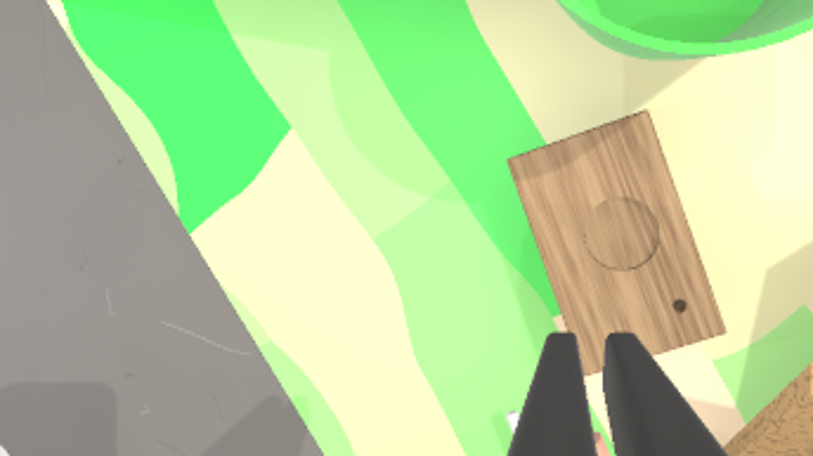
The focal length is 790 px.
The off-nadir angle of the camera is 16°.
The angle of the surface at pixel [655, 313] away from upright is 90°.
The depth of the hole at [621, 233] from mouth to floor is 3 millimeters.
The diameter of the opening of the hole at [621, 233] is 23 millimeters.
